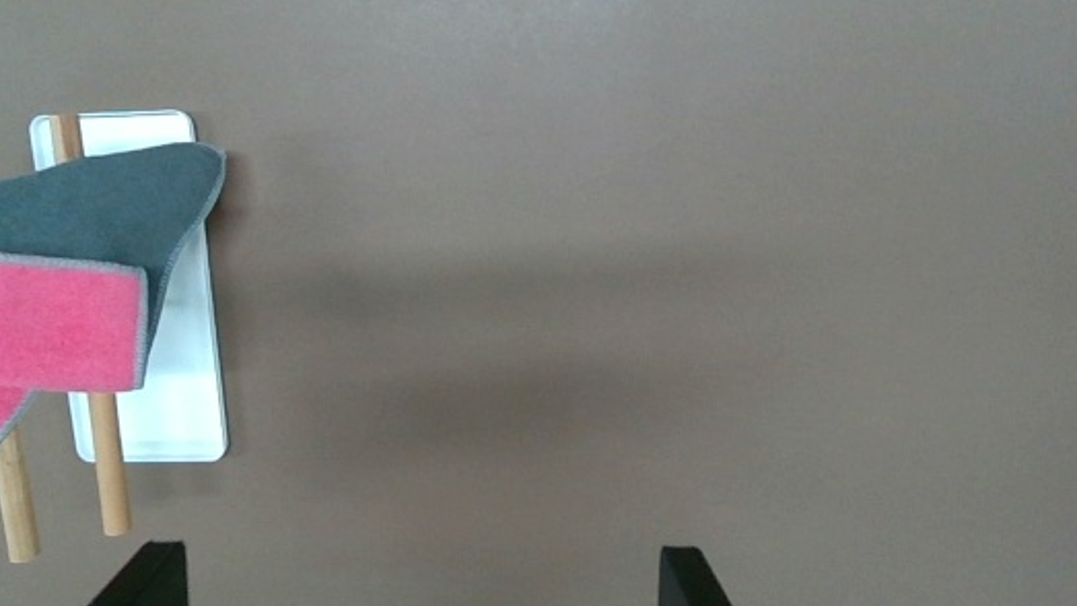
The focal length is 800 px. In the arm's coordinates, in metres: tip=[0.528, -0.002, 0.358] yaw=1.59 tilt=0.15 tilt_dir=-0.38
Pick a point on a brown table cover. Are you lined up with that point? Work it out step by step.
Brown table cover: pixel (699, 229)
Where the gripper would land: (494, 229)
Error right in the image ≈ 0.131 m
Error up in the image ≈ -0.003 m
Image right, in the arm's axes = (cos(yaw), sin(yaw)) = (cos(1.59), sin(1.59)) = (-0.019, 1.000)
Image up, in the arm's axes = (-sin(yaw), cos(yaw)) = (-1.000, -0.019)
Move = error right × image right + error up × image up = 0.131 × (-0.019, 1.000) + (-0.003) × (-1.000, -0.019) = (0.001, 0.131) m
New position = tip + move = (0.528, -0.002) + (0.001, 0.131) = (0.529, 0.129) m
Length of the move = √(0.001² + 0.131²) = 0.131 m
Lined up (within 0.02 m)? 0.131 ≥ 0.02, so no
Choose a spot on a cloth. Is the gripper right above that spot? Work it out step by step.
Cloth: pixel (56, 295)
Where the gripper would land: (494, 229)
Error right in the image ≈ -0.218 m
Error up in the image ≈ -0.007 m
Image right, in the arm's axes = (cos(yaw), sin(yaw)) = (cos(1.59), sin(1.59)) = (-0.019, 1.000)
Image up, in the arm's axes = (-sin(yaw), cos(yaw)) = (-1.000, -0.019)
Move = error right × image right + error up × image up = -0.218 × (-0.019, 1.000) + (-0.007) × (-1.000, -0.019) = (0.011, -0.218) m
New position = tip + move = (0.528, -0.002) + (0.011, -0.218) = (0.539, -0.220) m
Length of the move = √(0.011² + (-0.218)²) = 0.218 m
Lined up (within 0.02 m)? 0.218 ≥ 0.02, so no
